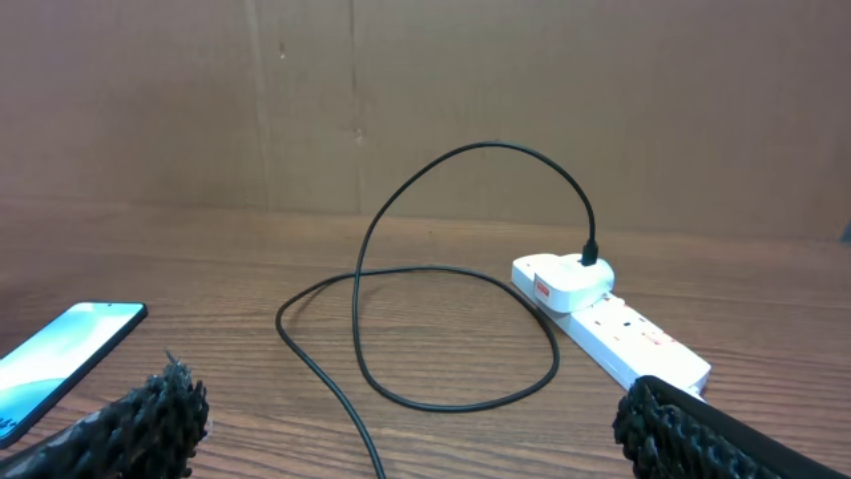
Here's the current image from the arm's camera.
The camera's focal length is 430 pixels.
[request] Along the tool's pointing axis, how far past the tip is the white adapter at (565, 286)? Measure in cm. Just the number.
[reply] 25.4
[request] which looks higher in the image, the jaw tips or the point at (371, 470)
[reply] the jaw tips
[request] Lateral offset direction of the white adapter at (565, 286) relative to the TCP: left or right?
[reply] right
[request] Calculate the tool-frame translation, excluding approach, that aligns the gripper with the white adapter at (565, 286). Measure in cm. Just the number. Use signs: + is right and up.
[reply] (12.4, -12.4)
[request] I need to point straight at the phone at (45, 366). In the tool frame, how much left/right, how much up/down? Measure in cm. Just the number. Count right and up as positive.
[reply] (-30.5, -16.7)
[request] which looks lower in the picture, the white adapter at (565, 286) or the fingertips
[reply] the fingertips
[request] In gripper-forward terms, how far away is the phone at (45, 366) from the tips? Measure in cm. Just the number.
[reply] 19.7
